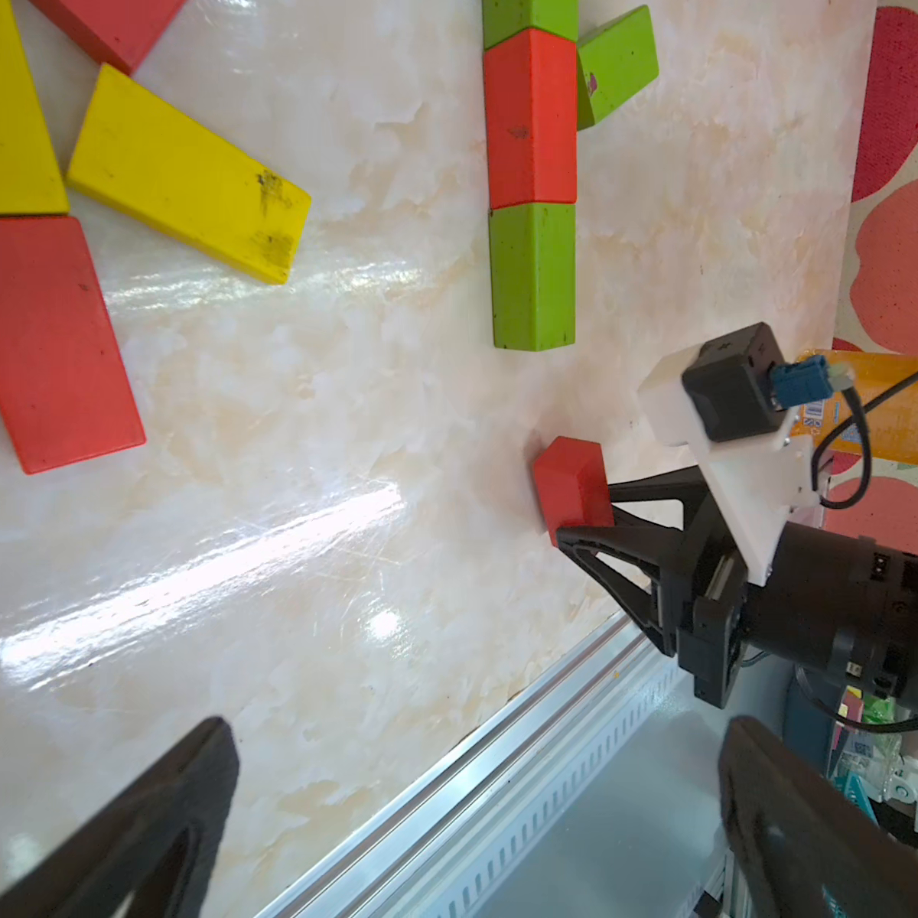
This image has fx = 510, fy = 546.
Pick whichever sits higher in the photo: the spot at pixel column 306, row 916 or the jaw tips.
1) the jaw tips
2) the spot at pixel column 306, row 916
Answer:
1
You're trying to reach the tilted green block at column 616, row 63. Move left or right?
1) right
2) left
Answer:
1
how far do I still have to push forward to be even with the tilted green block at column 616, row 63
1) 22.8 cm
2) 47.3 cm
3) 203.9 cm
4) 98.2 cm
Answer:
1
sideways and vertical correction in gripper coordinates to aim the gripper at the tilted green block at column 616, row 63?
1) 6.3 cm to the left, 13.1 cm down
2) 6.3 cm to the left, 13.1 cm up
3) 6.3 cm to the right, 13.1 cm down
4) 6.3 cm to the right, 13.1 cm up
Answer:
4
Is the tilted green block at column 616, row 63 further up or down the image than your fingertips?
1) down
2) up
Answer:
2
